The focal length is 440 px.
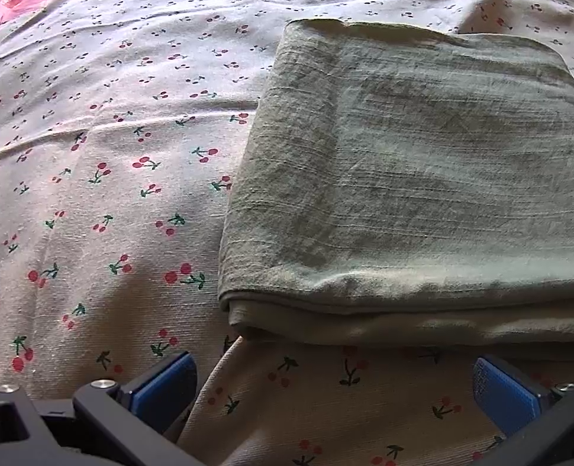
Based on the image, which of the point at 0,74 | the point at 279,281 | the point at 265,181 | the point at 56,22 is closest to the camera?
the point at 279,281

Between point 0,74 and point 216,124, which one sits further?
point 0,74

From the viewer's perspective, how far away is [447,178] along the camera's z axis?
0.641 feet

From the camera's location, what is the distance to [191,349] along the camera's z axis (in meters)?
0.186

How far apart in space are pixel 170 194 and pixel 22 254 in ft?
0.296

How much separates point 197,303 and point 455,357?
0.370ft

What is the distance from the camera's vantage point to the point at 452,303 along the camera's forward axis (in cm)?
15.2

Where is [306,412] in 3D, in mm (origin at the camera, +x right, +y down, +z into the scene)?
(6, 67, 156)

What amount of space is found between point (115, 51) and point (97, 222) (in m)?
0.220

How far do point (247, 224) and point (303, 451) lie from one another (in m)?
0.089

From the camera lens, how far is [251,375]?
0.559 ft

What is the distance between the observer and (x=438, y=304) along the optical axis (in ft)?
0.502

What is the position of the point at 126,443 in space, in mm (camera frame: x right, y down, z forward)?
(-31, 38, 71)

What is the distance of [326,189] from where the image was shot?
191 mm

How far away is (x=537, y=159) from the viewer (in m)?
0.198

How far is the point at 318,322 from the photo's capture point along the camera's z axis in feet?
0.519

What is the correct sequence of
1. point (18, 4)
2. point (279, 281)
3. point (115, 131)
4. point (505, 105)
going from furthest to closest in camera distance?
point (18, 4)
point (115, 131)
point (505, 105)
point (279, 281)

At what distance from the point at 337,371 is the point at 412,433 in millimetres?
38

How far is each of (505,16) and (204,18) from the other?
299 millimetres

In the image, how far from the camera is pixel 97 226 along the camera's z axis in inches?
8.66

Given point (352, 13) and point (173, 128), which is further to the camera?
point (352, 13)

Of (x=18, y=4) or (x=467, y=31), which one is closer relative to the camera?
(x=467, y=31)

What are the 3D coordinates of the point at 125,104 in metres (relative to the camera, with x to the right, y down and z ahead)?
(-0.117, -0.092, 0.294)
